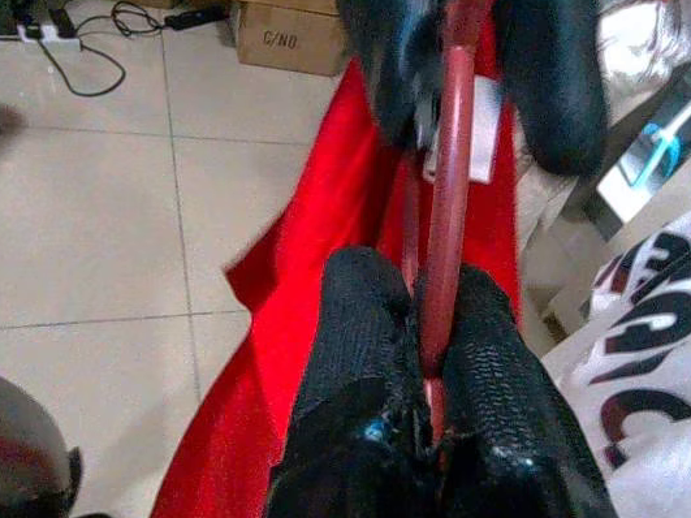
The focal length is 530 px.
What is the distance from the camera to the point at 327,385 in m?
0.064

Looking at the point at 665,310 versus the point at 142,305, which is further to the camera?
the point at 142,305

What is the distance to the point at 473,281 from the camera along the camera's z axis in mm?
82

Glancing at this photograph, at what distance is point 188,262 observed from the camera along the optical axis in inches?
41.67

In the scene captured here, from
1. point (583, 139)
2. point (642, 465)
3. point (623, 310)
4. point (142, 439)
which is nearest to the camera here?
point (583, 139)

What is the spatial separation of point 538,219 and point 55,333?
2.619 feet

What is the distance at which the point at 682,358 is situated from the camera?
1.432 ft

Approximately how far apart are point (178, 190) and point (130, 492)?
628 millimetres

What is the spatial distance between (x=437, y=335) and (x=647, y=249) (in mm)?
626

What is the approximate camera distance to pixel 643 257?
0.596 m

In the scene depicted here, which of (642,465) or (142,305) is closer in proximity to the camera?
(642,465)

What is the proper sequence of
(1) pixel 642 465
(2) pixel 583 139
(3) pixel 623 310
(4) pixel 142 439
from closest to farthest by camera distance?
(2) pixel 583 139
(1) pixel 642 465
(3) pixel 623 310
(4) pixel 142 439

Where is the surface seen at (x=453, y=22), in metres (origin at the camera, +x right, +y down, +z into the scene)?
(0.017, -0.037, 0.079)

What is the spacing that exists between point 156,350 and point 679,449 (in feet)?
2.623

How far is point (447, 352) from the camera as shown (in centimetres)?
7.0

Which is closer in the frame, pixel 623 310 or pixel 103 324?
pixel 623 310

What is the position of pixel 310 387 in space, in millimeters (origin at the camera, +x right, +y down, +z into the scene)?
(-4, 16, 65)

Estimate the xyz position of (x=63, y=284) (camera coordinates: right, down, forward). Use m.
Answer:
(-0.508, 0.045, 0.965)

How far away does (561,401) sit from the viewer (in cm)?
6.5

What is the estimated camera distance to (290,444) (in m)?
0.061

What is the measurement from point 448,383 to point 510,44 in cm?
6.6

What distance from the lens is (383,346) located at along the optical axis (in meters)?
0.067

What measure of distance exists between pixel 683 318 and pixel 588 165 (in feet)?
1.565
